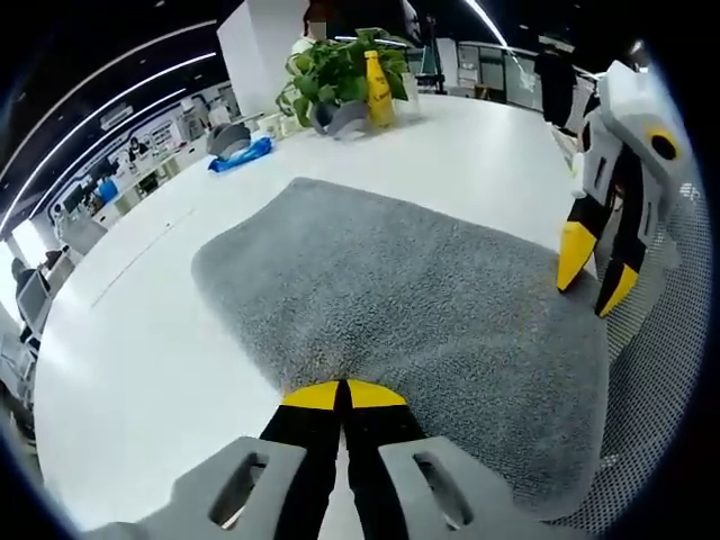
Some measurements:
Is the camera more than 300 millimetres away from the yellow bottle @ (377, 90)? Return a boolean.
True
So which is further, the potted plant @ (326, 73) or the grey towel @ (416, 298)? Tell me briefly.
Probably the potted plant.
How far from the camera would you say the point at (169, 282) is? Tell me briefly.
Looks like 220 millimetres.
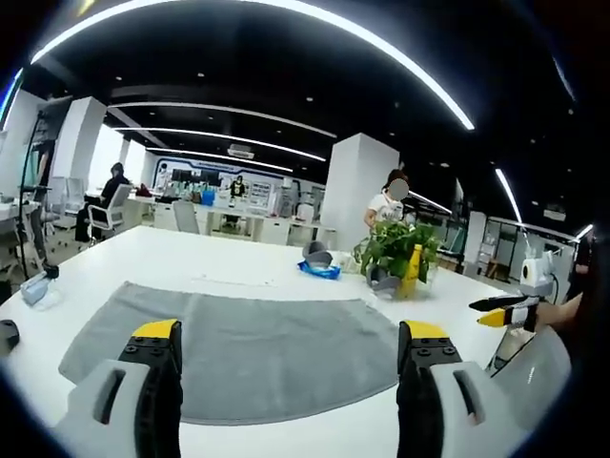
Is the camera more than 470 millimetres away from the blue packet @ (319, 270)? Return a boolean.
True
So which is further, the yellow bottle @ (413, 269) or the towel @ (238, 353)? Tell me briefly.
Probably the yellow bottle.
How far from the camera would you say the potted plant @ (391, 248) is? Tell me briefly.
Looks like 735 millimetres.
